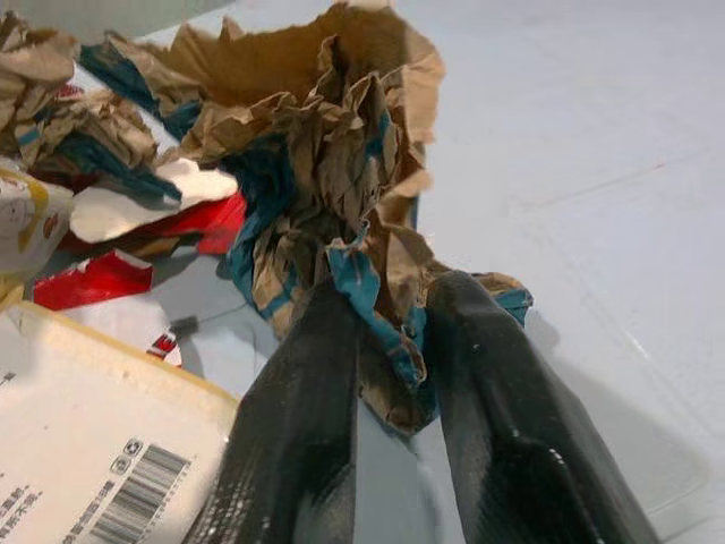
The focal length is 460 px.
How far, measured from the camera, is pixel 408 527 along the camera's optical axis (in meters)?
0.10

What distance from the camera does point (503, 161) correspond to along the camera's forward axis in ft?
0.74

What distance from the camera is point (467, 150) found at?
239mm

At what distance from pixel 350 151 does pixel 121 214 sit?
0.402 feet

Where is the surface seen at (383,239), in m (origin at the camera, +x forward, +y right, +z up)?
(0.086, 0.004, 0.005)

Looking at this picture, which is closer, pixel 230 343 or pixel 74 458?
pixel 74 458

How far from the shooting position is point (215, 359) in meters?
0.15

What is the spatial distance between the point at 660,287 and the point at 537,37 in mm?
288

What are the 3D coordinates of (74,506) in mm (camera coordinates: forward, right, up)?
(102, -64, -53)

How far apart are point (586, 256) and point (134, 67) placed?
0.519 ft

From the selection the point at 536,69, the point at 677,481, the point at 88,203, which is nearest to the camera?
the point at 677,481

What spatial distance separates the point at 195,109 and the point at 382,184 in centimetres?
5.8

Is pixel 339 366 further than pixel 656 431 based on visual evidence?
No

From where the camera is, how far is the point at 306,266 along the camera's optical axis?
137 millimetres

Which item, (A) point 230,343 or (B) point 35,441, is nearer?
(B) point 35,441

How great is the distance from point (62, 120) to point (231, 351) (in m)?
0.11

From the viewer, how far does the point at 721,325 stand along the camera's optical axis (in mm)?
139

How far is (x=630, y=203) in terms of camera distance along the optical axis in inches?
7.48

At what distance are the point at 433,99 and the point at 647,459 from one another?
0.10 meters

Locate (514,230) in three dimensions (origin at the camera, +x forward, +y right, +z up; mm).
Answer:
(184, 62, 15)

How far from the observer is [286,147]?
0.12 metres

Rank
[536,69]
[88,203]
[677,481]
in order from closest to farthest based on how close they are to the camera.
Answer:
1. [677,481]
2. [88,203]
3. [536,69]

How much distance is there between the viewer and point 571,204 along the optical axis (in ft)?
0.64
